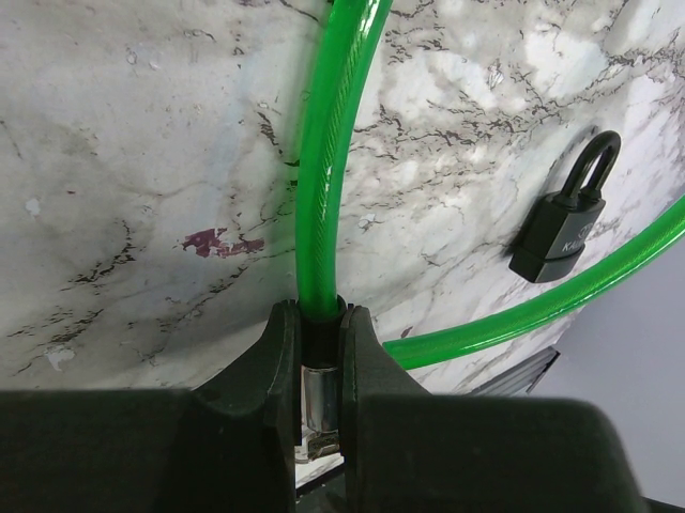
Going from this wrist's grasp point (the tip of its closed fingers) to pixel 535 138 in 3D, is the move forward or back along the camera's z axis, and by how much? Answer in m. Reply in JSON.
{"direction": "forward", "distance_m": 0.046}

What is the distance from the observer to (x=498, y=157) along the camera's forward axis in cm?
18.5

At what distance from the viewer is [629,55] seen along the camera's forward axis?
204 mm

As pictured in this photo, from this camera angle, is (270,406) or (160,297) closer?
(270,406)

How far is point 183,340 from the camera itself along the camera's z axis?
13.2cm

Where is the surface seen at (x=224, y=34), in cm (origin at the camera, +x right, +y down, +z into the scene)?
(-2.5, -4.7, 8.5)

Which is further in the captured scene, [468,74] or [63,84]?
[468,74]

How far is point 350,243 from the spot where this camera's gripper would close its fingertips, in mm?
28

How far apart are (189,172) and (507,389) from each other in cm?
57.7

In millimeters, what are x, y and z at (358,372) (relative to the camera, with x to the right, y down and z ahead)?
(2, 23, 86)

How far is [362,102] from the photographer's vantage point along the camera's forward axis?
118 millimetres

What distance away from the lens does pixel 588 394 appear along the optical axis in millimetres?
623

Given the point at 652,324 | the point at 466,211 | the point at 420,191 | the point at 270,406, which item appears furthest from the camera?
the point at 652,324

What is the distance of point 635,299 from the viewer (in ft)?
1.839

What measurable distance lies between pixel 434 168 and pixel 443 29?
0.051 m

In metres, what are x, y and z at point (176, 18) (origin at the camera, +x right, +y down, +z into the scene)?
(-0.032, -0.046, 0.078)

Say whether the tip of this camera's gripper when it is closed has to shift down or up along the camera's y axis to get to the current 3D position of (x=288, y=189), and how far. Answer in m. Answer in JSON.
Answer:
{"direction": "up", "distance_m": 0.040}

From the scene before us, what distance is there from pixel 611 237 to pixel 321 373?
0.416 metres

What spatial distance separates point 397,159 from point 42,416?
0.417ft

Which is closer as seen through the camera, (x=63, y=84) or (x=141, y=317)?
(x=63, y=84)

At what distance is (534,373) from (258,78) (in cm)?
65.7

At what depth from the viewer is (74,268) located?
9.5cm

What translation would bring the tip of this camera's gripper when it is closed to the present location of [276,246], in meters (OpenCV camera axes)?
(-0.015, -0.024, -0.017)

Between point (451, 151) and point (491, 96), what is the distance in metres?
0.024

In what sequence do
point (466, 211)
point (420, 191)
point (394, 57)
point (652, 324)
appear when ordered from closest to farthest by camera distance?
point (394, 57), point (420, 191), point (466, 211), point (652, 324)

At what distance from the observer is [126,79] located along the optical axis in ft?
0.260

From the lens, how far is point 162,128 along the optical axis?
8.9 centimetres
